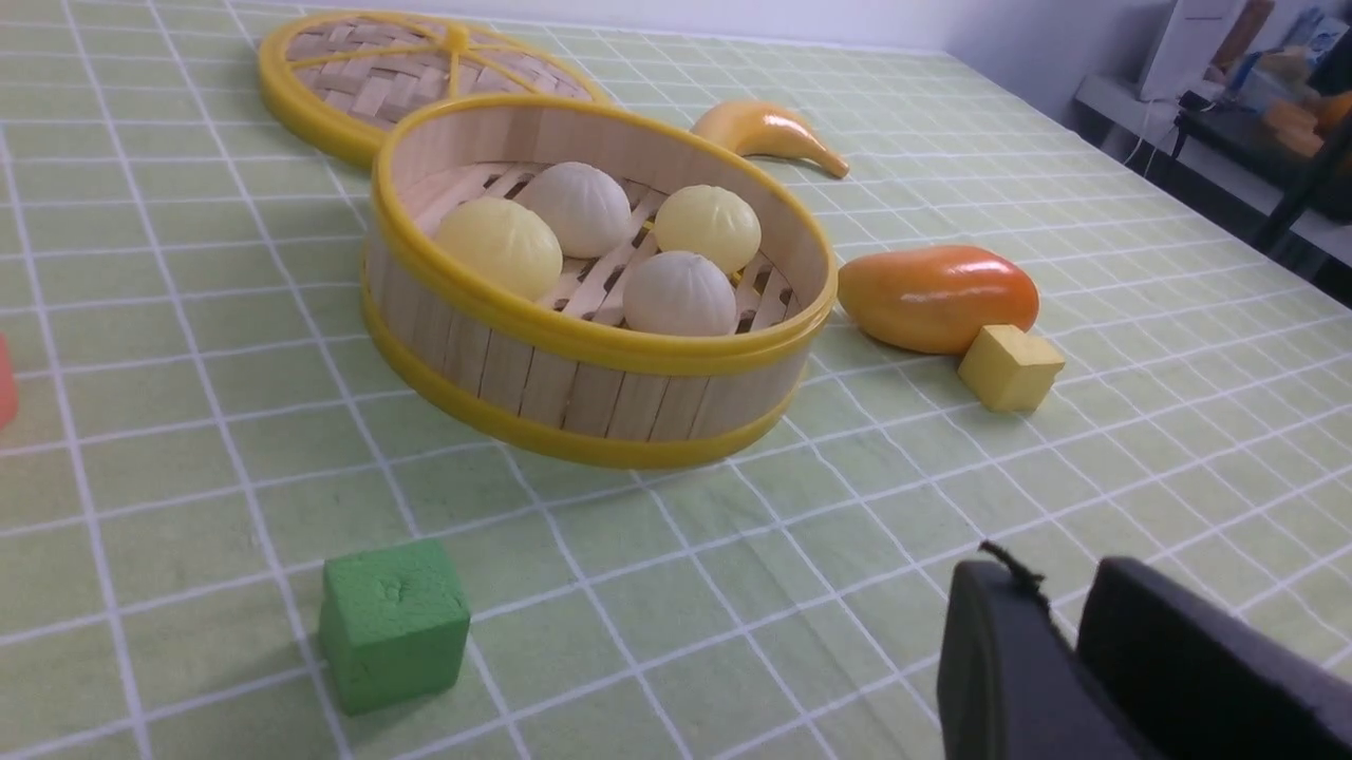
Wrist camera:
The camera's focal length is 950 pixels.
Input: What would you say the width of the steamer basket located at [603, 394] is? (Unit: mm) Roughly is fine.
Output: About 189 mm
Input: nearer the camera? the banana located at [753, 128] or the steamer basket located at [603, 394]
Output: The steamer basket
